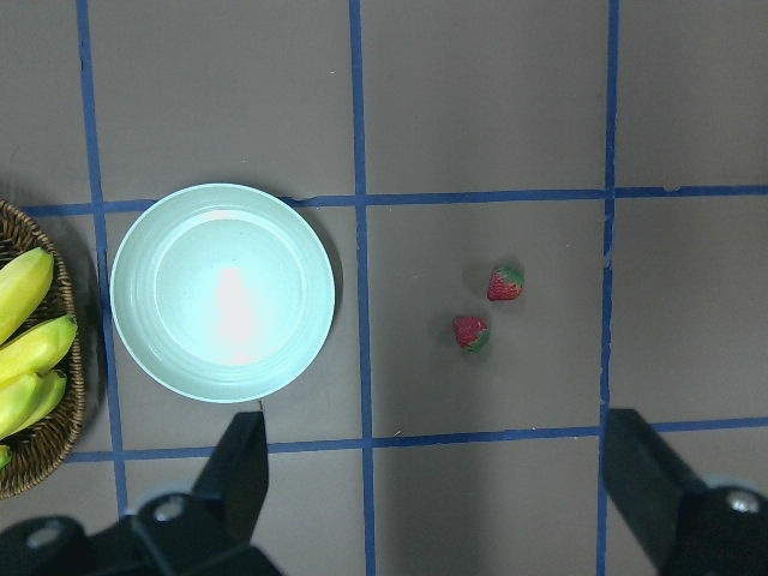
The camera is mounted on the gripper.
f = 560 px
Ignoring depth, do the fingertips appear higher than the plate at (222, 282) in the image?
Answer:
No.
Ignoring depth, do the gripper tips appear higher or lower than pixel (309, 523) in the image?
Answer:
Higher.
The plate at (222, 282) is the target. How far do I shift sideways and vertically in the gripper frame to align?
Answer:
Left 17.6 centimetres / down 3.2 centimetres.
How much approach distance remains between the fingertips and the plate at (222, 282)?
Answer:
~35.3 centimetres.
